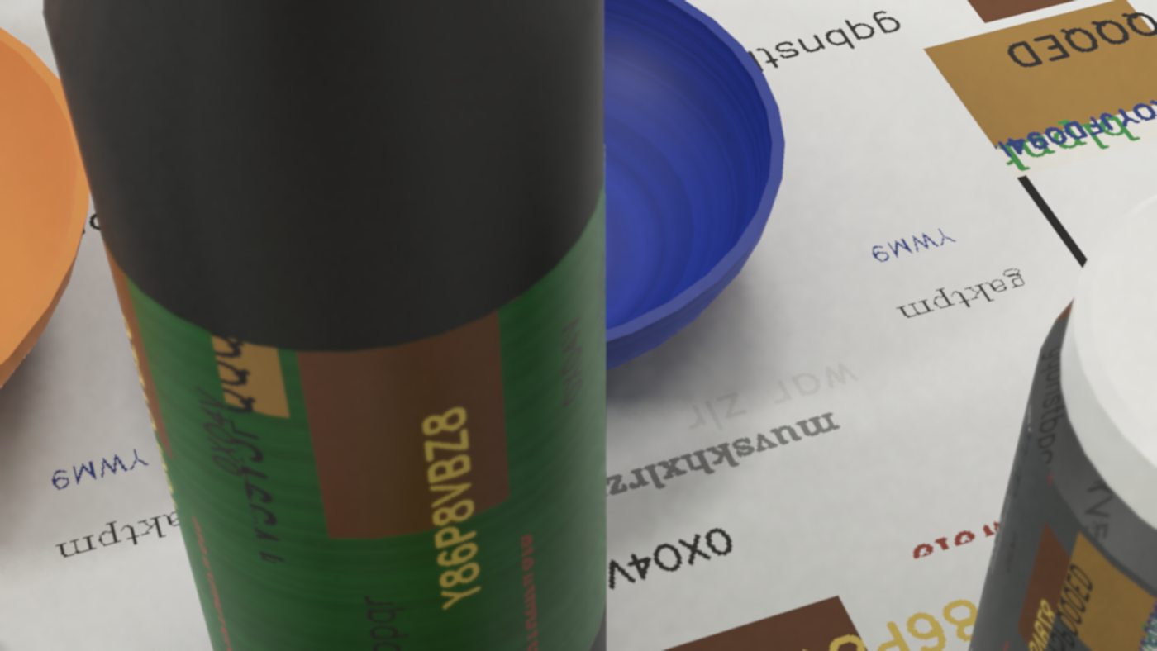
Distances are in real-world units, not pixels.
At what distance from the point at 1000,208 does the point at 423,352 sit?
261mm

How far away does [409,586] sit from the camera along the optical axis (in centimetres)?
32.0

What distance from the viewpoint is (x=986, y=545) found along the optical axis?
437 millimetres

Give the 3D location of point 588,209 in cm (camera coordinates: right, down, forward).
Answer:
(0.1, -1.7, 29.1)

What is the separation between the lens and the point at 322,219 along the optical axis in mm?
258

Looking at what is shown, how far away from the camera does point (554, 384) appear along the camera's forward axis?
305 millimetres

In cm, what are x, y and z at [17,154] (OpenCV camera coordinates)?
(-13.6, -4.1, 49.0)

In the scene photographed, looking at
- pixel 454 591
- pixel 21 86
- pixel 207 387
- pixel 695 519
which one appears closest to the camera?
pixel 207 387

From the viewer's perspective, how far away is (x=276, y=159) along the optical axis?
250mm

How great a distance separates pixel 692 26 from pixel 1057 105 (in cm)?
10.5

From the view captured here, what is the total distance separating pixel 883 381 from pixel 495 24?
236 mm

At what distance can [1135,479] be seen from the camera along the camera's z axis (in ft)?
0.894

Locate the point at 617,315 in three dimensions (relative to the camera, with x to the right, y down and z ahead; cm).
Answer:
(0.9, -0.2, 47.7)

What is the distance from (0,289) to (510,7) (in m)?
0.258

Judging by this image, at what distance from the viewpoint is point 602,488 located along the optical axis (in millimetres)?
350

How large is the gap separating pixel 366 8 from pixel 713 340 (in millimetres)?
244

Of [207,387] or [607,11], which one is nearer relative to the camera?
[207,387]

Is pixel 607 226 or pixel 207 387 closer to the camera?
pixel 207 387

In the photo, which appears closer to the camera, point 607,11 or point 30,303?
point 30,303

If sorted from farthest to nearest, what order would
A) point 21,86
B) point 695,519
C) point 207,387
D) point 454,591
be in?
1. point 21,86
2. point 695,519
3. point 454,591
4. point 207,387

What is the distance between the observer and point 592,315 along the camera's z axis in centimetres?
30.9

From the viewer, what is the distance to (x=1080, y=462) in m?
0.286

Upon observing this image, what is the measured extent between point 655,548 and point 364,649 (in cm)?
11.8
